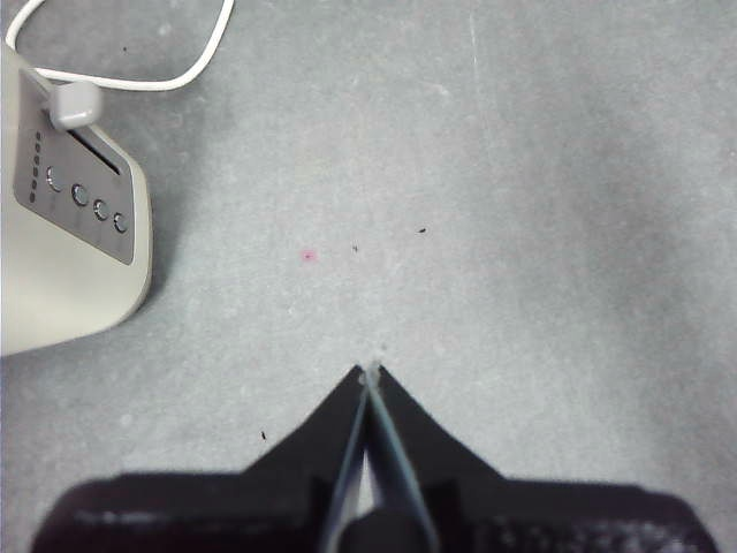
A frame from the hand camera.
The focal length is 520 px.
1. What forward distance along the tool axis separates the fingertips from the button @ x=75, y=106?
7.2 in.
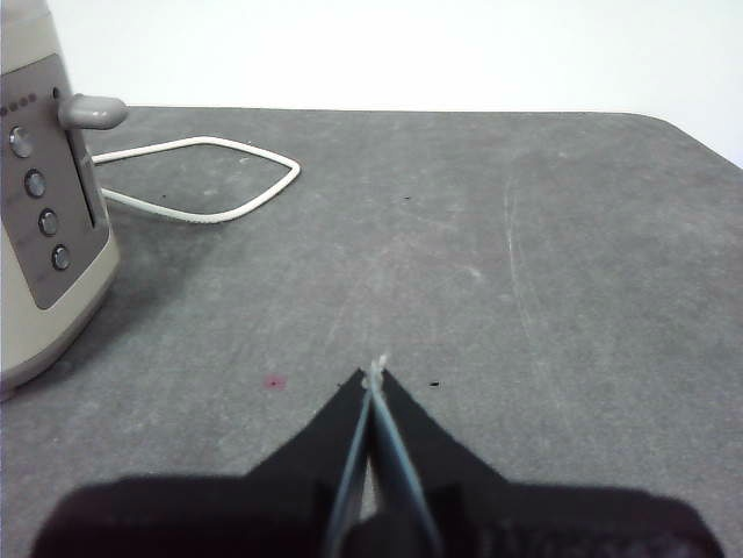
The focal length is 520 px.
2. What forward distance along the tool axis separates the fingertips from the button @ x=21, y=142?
5.2 in.
